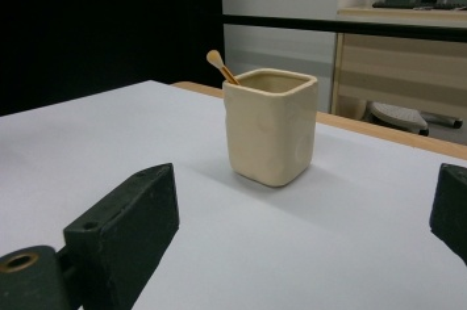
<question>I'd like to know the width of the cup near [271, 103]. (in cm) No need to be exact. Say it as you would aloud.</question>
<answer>Nine centimetres.</answer>
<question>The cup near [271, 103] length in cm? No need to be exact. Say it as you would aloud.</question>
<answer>Thirteen centimetres.</answer>
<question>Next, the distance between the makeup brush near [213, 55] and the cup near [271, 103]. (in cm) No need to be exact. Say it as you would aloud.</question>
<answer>Eight centimetres.</answer>
